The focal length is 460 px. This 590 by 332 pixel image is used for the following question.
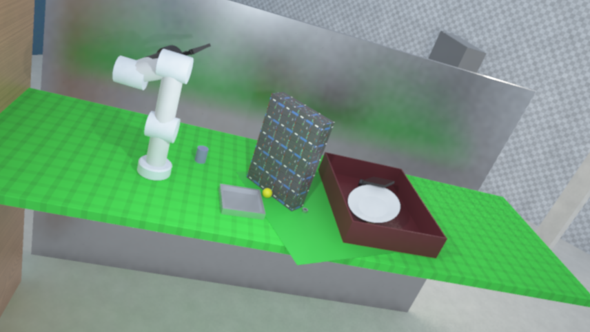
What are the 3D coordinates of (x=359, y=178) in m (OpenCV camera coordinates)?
(0.233, 0.046, 1.666)

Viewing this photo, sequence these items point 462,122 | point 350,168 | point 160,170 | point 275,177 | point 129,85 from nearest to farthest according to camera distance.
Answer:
point 129,85, point 160,170, point 275,177, point 350,168, point 462,122

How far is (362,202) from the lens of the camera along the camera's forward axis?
1.439 m

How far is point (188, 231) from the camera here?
1.143 meters

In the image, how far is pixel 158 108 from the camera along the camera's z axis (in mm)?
1193

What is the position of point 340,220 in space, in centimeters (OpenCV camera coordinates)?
(13.3, 15.7, 133.7)

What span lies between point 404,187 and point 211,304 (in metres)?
1.074

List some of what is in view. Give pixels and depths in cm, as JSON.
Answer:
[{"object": "tray", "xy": [241, 202], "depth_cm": 130.3}, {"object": "phone", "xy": [378, 182], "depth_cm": 149.5}, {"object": "box", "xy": [289, 149], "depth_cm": 130.7}, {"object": "plate", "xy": [373, 203], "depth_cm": 143.8}]

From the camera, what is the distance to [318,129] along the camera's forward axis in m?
1.229

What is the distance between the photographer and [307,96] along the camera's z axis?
1815mm

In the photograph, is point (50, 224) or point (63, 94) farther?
point (50, 224)

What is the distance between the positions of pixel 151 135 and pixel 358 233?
62.1 cm

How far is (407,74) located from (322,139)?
730 millimetres

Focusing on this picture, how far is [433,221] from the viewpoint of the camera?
4.620 ft

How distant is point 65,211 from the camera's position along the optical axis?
107.9cm

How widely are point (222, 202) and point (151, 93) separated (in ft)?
2.335

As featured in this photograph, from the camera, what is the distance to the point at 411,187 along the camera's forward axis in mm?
1577

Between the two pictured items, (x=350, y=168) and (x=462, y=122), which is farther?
(x=462, y=122)
